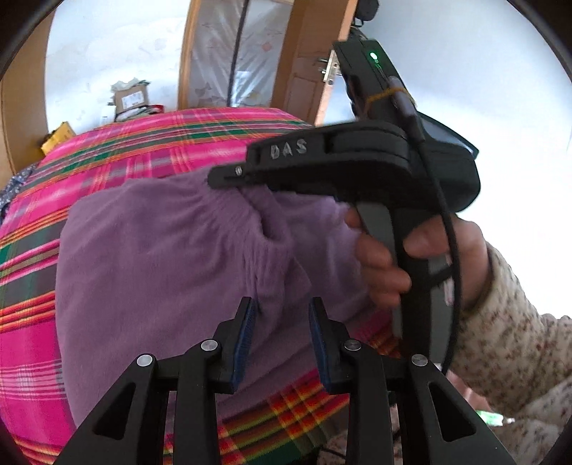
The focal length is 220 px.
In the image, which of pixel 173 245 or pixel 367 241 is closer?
pixel 367 241

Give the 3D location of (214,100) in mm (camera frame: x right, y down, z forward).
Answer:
(-579, -1190, 1458)

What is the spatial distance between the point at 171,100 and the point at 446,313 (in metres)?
1.603

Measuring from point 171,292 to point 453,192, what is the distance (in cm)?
16.8

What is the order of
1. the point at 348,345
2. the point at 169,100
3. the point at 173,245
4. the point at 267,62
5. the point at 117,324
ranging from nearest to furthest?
the point at 348,345 < the point at 117,324 < the point at 173,245 < the point at 169,100 < the point at 267,62

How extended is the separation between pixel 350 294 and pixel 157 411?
0.155 meters

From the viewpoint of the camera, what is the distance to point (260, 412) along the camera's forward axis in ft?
0.360

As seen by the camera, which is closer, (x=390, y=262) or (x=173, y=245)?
(x=390, y=262)

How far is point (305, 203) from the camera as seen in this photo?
221mm

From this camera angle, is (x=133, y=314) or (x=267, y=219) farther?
(x=267, y=219)

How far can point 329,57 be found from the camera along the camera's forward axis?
2.349ft

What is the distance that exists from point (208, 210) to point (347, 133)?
0.124 meters

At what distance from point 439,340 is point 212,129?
1.684 ft

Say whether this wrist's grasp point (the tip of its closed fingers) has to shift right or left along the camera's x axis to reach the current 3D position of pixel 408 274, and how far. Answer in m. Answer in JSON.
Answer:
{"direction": "right", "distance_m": 0.070}

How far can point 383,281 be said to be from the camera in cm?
11.4

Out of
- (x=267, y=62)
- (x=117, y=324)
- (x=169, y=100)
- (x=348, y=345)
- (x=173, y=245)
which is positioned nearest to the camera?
(x=348, y=345)

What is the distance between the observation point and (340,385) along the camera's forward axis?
0.065 metres

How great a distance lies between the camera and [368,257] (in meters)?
0.116

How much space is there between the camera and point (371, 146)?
0.242 feet

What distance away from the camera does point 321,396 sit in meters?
0.122

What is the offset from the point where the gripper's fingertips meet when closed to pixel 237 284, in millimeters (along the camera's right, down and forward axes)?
(-30, -10, 5)

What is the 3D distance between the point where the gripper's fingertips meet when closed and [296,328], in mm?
21

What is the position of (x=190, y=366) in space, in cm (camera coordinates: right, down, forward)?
(-3.3, 4.2, 6.3)

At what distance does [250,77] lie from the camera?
1448mm

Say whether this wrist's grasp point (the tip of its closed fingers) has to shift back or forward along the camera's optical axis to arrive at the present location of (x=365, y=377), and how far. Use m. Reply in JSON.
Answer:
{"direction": "back", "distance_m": 0.070}

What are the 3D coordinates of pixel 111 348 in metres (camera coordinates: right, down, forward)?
(-0.111, 0.066, 0.096)
